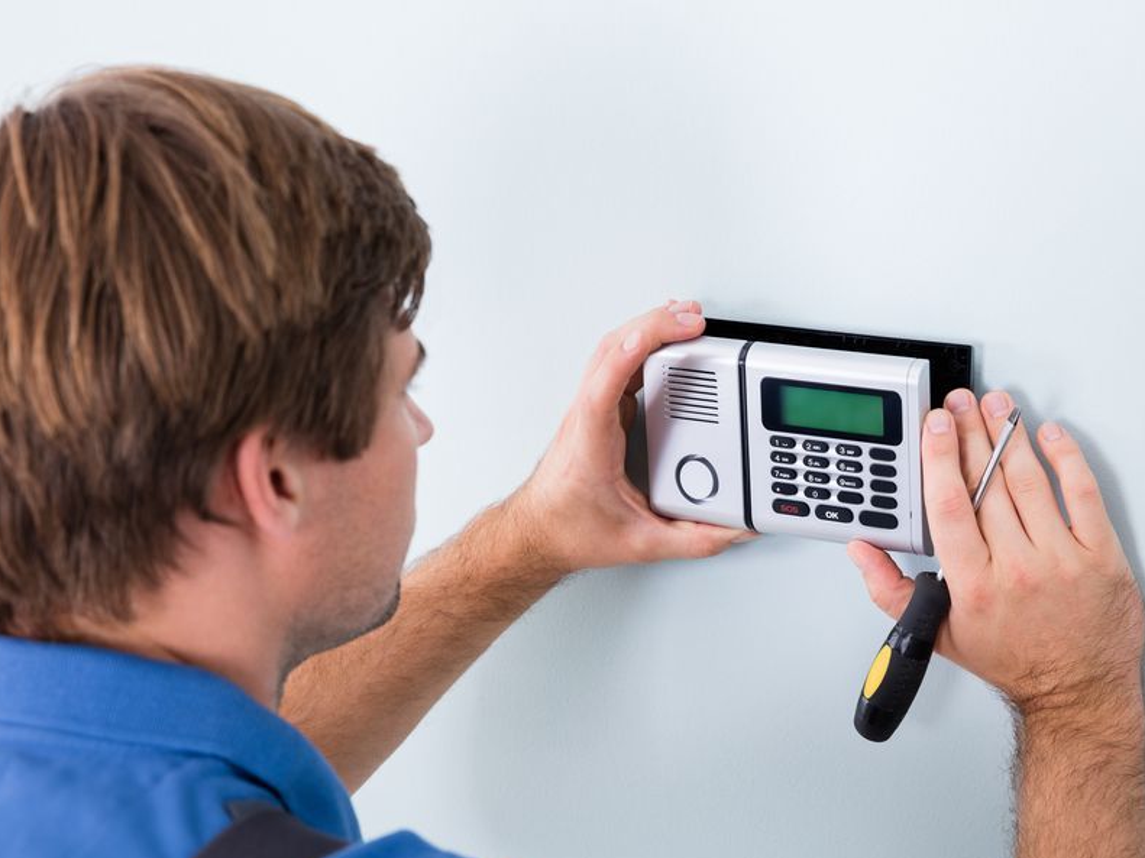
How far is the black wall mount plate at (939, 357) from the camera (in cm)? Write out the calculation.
Opposite edges: (704, 334), (973, 361)
Actual size ≈ 15.4 cm
Apparent size = √((973 - 704)² + (361 - 334)²) = 270 px
Focal length ≈ 1410 px
Distance from the camera = focal length × actual size / apparent size = 1410 × 15.4 / 270 = 80.4 cm
